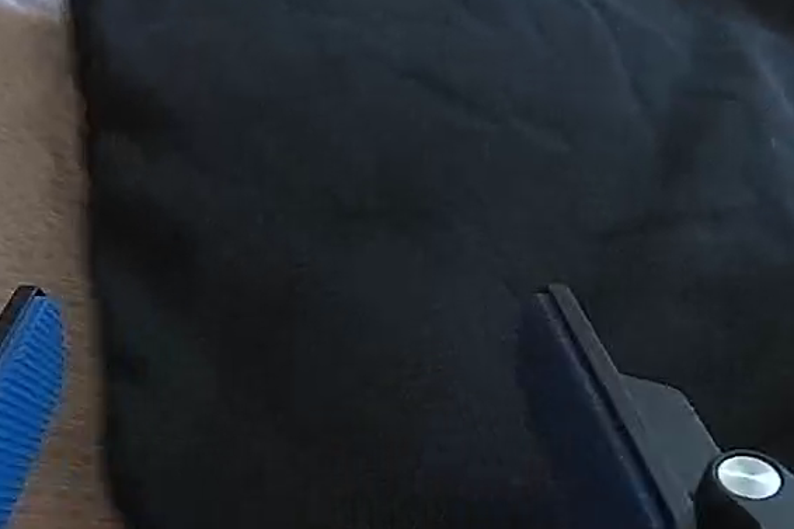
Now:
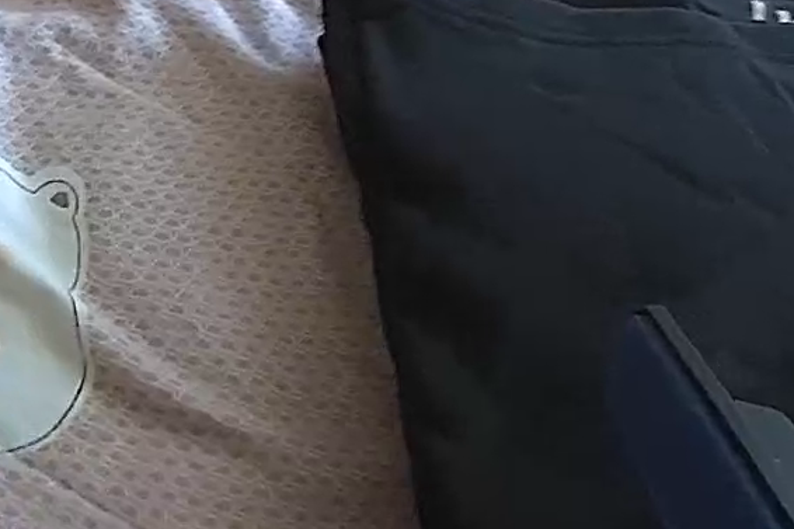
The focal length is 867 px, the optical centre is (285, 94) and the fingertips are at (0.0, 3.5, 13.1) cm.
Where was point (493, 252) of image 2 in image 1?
[212, 184]
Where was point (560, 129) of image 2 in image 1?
[308, 51]
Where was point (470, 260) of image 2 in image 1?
[180, 192]
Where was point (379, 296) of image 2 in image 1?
[90, 234]
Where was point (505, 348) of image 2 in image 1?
[208, 286]
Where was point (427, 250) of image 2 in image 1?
[132, 183]
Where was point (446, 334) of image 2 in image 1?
[142, 272]
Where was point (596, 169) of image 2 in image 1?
[346, 91]
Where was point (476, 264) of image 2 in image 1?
[186, 196]
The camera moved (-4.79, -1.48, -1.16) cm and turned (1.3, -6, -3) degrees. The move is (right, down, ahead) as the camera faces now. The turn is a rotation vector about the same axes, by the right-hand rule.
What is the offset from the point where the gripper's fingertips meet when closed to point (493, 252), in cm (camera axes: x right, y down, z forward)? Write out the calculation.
Match in image 1: (212, 184)
Lens distortion: small
With the camera's turn undone = (212, 184) rotated by (-1.3, 6, 3) degrees = (298, 202)
Disparity in x = 298 − 493 = -195 px
Pixels from centre = 298 − 285 = 13 px
Depth = (focal length × move right − pixels from centre × move ahead) / disparity = (867 × (-4.79) − 13 × (-1.16)) / (-195) = (-4152.93 − (-15.08)) / (-195) = -4137.85 / (-195) = 21.2 cm
Right of the camera ≈ 5.3 cm
Down from the camera ≈ 4.0 cm
Offset = (right, down, depth) − fingertips = (5.3, 4.0, 21.2) − (0.0, 3.5, 13.1) = (5.3, 0.5, 8.1) cm
Between the fingers? no
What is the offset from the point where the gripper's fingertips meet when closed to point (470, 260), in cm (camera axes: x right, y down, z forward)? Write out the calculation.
Match in image 1: (180, 192)
Lens distortion: small
With the camera's turn undone = (180, 192) rotated by (-1.3, 6, 3) degrees = (266, 208)
Disparity in x = 266 − 470 = -204 px
Pixels from centre = 266 − 285 = -19 px
Depth = (focal length × move right − pixels from centre × move ahead) / disparity = (867 × (-4.79) − (-19) × (-1.16)) / (-204) = (-4152.93 − 22.04) / (-204) = -4174.97 / (-204) = 20.5 cm
Right of the camera ≈ 4.5 cm
Down from the camera ≈ 4.0 cm
Offset = (right, down, depth) − fingertips = (4.5, 4.0, 20.5) − (0.0, 3.5, 13.1) = (4.5, 0.5, 7.4) cm
Between the fingers? no
